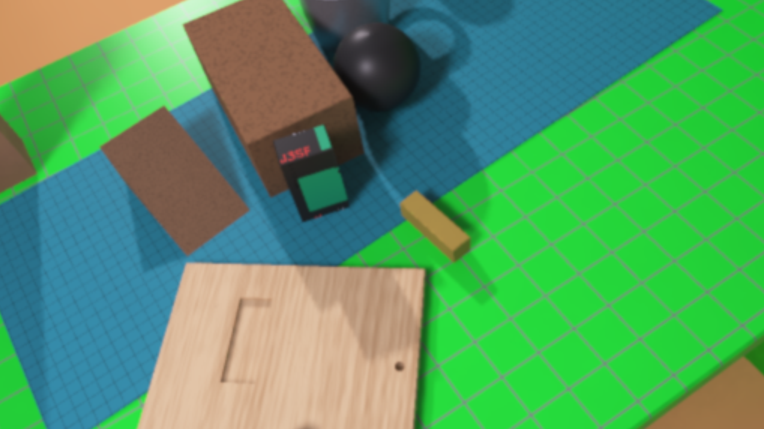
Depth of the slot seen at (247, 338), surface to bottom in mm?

3 mm.

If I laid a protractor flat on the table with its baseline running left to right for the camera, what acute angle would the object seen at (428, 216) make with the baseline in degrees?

50 deg.

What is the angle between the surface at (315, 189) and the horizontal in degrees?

90 deg.

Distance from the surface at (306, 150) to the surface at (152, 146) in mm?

139 mm.

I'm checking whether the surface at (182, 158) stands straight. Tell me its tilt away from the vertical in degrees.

64 deg.

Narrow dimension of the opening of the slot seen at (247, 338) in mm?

23 mm.

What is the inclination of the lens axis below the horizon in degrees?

55 deg.

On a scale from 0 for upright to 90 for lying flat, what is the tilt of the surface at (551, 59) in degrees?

90 deg.

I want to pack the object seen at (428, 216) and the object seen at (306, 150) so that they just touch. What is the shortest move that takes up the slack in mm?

40 mm.

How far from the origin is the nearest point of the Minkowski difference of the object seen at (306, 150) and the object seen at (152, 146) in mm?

35 mm.

